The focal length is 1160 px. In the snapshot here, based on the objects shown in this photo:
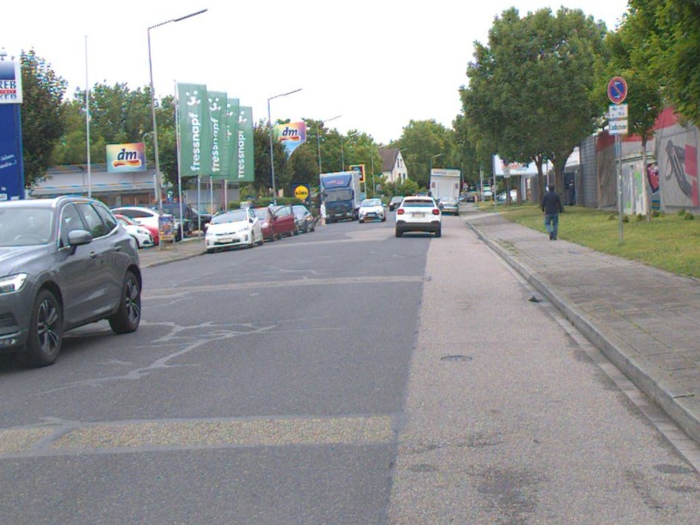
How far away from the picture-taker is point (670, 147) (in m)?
43.5

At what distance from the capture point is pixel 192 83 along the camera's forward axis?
53.0 m

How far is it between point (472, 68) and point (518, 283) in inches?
1610

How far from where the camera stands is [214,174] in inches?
2217

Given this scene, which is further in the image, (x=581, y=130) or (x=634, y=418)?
(x=581, y=130)

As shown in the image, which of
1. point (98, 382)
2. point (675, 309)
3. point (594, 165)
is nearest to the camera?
point (98, 382)

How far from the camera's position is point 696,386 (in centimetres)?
836

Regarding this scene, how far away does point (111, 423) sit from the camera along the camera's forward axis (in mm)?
8438

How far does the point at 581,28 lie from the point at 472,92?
658 centimetres

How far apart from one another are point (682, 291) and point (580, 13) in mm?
46138

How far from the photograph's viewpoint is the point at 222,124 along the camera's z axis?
56889mm

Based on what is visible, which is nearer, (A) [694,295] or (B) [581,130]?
(A) [694,295]

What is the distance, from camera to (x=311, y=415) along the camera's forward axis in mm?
8358

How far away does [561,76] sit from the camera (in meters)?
56.3

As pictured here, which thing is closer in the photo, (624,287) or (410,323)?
(410,323)

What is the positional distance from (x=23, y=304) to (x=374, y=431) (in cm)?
500

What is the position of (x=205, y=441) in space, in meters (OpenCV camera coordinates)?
(-0.91, 1.08, 7.62)

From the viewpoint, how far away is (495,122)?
58.4 meters

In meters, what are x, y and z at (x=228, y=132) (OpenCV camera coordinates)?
(-6.09, -6.29, 59.46)

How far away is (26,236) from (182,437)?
19.7ft

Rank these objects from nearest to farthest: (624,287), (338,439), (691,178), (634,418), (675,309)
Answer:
(338,439) → (634,418) → (675,309) → (624,287) → (691,178)

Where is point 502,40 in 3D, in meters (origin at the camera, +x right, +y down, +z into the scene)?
(7.97, -11.12, 60.29)

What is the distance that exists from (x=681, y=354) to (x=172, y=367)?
4654 millimetres
